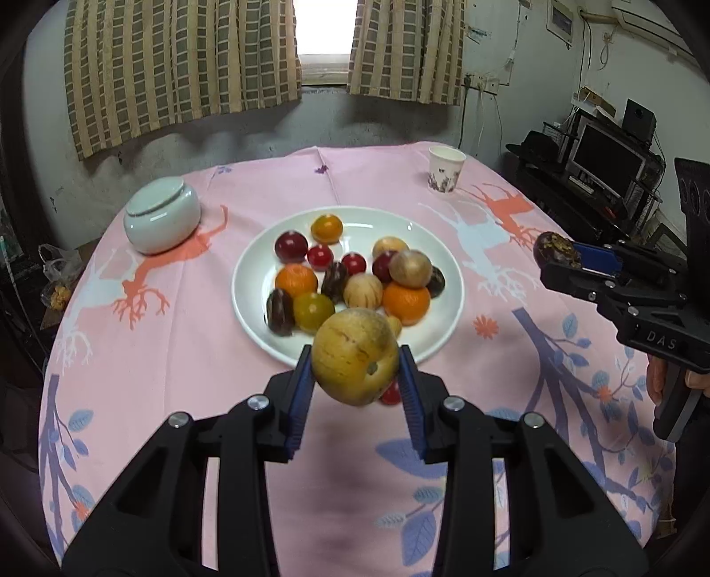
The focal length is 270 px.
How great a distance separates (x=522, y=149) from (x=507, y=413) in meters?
1.329

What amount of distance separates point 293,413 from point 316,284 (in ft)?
0.686

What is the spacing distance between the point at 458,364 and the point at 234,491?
0.251m

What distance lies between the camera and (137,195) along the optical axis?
12.13 inches

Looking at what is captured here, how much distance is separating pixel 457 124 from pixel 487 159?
0.953 feet

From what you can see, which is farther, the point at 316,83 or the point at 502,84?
the point at 502,84

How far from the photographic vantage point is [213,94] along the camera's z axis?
0.642 metres

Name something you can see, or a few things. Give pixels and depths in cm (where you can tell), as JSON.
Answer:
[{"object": "paper cup", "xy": [445, 168], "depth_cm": 44.0}, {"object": "tan round fruit", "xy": [352, 357], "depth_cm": 9.7}, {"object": "small red fruit", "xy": [391, 394]}, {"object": "pale green lidded jar", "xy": [162, 215], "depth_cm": 31.4}, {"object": "white plate", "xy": [262, 262], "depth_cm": 31.9}]

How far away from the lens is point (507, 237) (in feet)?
1.299

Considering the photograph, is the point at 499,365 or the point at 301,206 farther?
the point at 301,206

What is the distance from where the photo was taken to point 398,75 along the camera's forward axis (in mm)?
725

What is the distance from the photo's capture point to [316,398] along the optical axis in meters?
0.227

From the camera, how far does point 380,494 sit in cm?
16.8

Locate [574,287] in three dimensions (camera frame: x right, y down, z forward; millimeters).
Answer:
(130, 3, 122)

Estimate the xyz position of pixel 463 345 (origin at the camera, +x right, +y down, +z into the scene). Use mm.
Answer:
(116, 68, 269)

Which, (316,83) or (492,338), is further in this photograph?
(316,83)

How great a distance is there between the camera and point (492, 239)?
394 millimetres

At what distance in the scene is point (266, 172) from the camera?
0.512 meters
